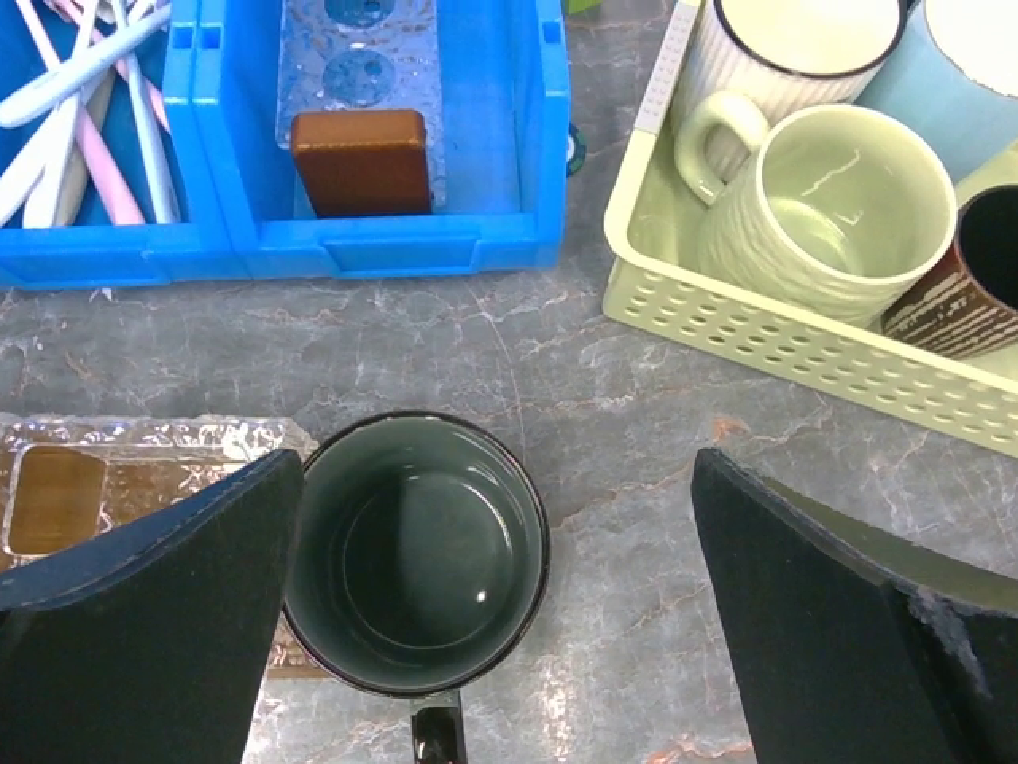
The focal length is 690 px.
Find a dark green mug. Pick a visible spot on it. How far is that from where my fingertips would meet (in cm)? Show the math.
Where the fingertips would meet: at (496, 461), depth ≈ 15.0 cm
Dark green mug: at (414, 549), depth ≈ 29.5 cm
Ahead = object depth - fingertip depth = 29.5 - 15.0 = 14.5 cm
Right of the fingertips ≈ -3.7 cm
Down from the fingertips ≈ 5.4 cm
Total distance = √(ahead² + right² + down²) = √(14.5² + (-3.7)² + 5.4²) = 15.9 cm
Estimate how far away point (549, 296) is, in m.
0.372
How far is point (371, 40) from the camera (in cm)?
33.0
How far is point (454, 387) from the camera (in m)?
0.356
